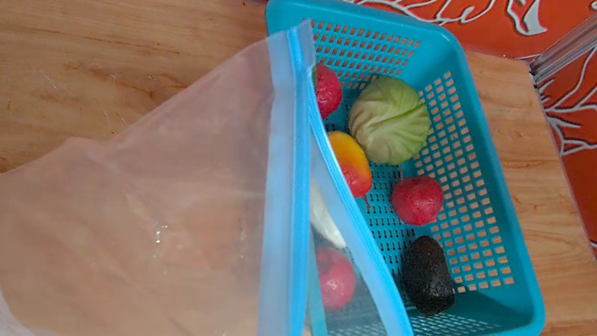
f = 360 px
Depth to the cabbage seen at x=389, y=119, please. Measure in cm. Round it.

42

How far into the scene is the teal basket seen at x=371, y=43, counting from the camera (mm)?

443

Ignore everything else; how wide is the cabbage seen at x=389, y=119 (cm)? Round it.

8

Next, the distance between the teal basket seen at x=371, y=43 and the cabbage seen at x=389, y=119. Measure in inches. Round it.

4

